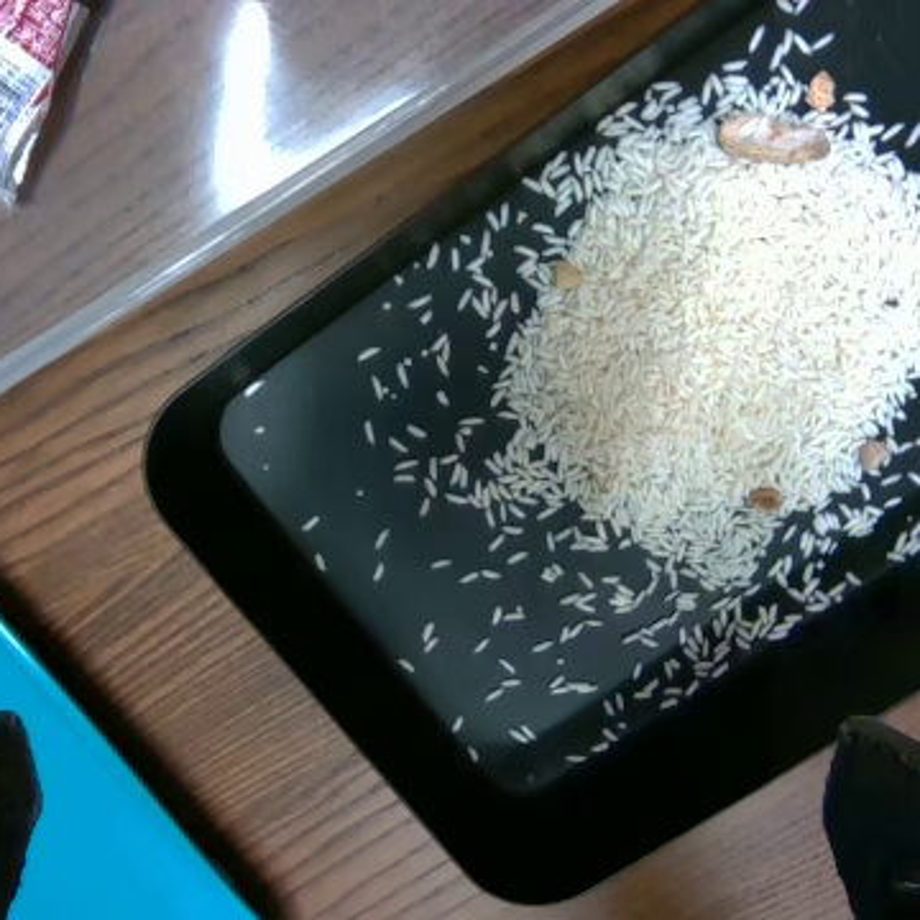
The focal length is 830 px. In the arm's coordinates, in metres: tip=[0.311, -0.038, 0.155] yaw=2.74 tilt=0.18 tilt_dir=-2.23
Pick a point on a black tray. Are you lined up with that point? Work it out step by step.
Black tray: at (540, 829)
Going straight down, the gripper lands at: (405, 438)
Error right in the image ≈ 0.044 m
Error up in the image ≈ -0.128 m
Image right, in the arm's axes = (cos(yaw), sin(yaw)) = (cos(2.74), sin(2.74)) = (-0.920, 0.391)
Image up, in the arm's axes = (-sin(yaw), cos(yaw)) = (-0.391, -0.920)
Move = error right · image right + error up · image up = 0.044 · (-0.920, 0.391) + (-0.128) · (-0.391, -0.920) = (0.010, 0.135) m
Goal = tip + move = (0.311, -0.038) + (0.010, 0.135) = (0.321, 0.097) m
Length of the move = √(0.010² + 0.135²) = 0.135 m
Lined up (within 0.02 m)? 0.135 ≥ 0.02, so no
